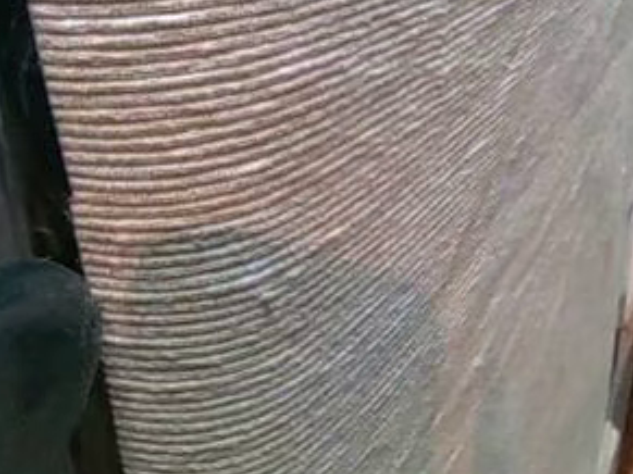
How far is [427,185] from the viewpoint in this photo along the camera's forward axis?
5.68 inches

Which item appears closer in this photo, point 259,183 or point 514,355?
point 259,183

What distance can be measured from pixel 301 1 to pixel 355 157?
0.083 ft

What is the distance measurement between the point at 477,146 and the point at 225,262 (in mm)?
72

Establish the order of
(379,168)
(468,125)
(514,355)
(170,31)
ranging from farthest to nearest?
(514,355) > (468,125) > (379,168) > (170,31)

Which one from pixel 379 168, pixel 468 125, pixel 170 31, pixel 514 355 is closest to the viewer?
pixel 170 31

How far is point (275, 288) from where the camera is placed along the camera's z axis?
0.11 m

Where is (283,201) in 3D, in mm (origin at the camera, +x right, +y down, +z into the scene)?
(-4, -4, 109)

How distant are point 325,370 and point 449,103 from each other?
5.0cm

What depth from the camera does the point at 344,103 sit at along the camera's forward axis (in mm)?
115

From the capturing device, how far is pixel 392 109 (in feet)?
0.42

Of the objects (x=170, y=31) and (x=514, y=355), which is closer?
(x=170, y=31)

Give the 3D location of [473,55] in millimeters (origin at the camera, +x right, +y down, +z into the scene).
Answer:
(27, -31, 151)

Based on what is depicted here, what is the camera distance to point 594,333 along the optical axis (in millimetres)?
339

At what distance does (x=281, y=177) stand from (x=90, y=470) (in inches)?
1.92

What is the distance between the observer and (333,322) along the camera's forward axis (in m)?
0.12

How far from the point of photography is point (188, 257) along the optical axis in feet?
0.35

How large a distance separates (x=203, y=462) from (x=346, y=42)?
5.8 cm

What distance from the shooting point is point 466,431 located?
0.626 feet

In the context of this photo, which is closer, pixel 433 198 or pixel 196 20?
pixel 196 20

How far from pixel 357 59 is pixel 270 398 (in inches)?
1.83

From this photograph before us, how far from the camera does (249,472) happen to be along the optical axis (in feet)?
0.40

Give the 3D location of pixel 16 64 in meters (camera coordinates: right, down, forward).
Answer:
(-0.033, -0.019, 0.096)
